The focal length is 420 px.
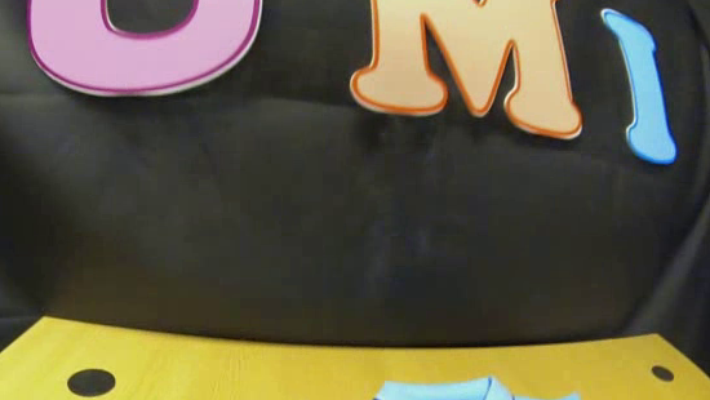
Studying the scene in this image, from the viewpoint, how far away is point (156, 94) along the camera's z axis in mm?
368

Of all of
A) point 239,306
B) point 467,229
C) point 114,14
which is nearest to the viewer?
point 114,14

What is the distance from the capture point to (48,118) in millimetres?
341

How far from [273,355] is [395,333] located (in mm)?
159

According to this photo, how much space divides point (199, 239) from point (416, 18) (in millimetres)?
374

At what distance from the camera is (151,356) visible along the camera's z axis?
37.3cm

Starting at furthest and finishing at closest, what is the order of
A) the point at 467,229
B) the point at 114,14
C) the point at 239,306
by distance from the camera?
the point at 467,229 → the point at 239,306 → the point at 114,14

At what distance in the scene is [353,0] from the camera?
1.345ft

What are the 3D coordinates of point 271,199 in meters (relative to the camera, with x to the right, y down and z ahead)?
(-0.086, -0.001, 0.422)

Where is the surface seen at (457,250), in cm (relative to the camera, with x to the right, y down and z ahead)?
(12.7, 6.4, 48.7)

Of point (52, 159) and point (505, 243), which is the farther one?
point (505, 243)

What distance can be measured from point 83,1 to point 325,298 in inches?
18.50

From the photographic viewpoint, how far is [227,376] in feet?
1.23

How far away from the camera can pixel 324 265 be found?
45.2 cm

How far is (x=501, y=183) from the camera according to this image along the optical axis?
1.583 ft

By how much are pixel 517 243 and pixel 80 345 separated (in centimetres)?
54.8

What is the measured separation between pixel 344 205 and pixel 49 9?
41.1 cm

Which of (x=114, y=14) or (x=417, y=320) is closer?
(x=114, y=14)

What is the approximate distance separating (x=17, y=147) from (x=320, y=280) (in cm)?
38.6

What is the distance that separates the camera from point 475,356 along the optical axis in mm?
502

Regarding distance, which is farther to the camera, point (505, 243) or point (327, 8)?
point (505, 243)

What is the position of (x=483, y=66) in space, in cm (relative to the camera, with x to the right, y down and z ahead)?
(16.5, -17.7, 45.6)

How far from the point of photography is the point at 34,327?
14.24 inches
